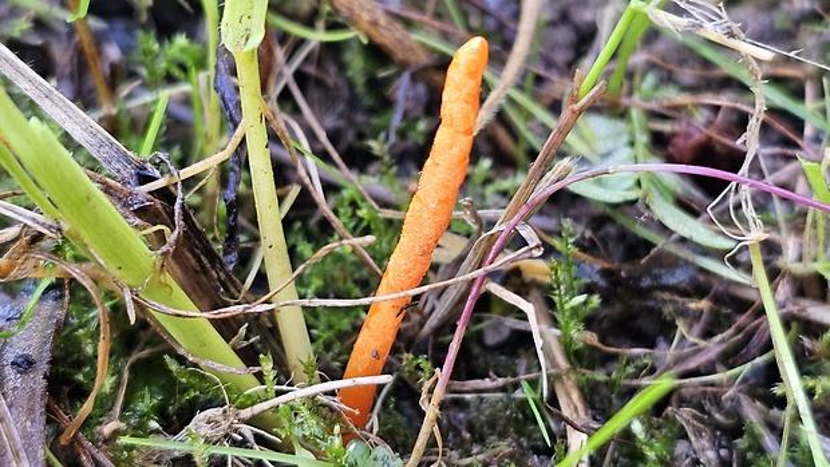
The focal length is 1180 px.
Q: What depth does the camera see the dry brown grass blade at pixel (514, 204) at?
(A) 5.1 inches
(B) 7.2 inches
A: A
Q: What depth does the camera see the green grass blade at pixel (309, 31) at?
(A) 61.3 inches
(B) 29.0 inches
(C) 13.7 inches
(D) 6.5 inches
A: D
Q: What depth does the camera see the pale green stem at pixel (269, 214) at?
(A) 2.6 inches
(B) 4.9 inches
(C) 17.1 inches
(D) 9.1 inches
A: B
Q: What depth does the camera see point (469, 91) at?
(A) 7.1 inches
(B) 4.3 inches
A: B
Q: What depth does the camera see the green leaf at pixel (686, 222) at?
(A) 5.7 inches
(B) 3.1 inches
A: A
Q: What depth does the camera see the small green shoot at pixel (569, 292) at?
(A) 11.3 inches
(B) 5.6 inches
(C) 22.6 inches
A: B
